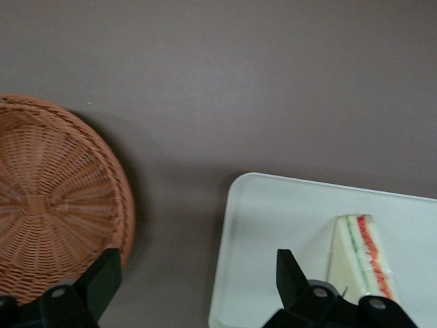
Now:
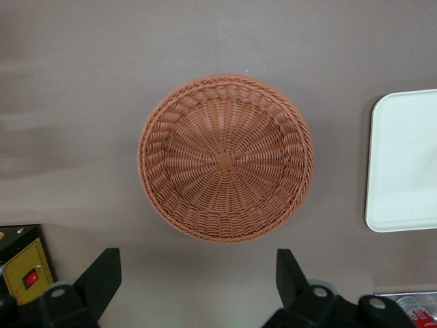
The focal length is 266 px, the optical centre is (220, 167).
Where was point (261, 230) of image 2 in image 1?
hidden
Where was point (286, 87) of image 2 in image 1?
[133, 134]
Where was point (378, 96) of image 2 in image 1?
[241, 172]
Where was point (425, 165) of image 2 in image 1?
hidden
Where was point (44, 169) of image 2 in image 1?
out of view
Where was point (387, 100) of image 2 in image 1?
[250, 179]
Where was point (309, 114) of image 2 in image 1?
[156, 173]
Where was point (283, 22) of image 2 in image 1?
[141, 59]
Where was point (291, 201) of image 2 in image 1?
hidden
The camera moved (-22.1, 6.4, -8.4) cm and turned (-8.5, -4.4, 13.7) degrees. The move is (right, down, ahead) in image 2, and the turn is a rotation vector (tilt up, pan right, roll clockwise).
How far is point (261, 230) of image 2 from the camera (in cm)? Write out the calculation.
Same point in image 1: hidden, so can't triangulate
Estimated depth ≈ 47.8 cm
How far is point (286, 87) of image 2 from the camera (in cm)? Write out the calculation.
Same point in image 1: (133, 134)
Lens distortion: small
Corrected for the turn = (133, 134) rotated by (8.5, 4.4, -13.7) degrees = (143, 114)
Shift in x = 143 − 286 = -143 px
Pixels from centre = 143 − 220 = -77 px
Depth = (focal length × move right − pixels from centre × move ahead) / shift = (266 × (-22.1) − (-77) × (-8.4)) / (-143) = (-5878.6 − 646.8) / (-143) = -6525.4 / (-143) = 45.6 cm
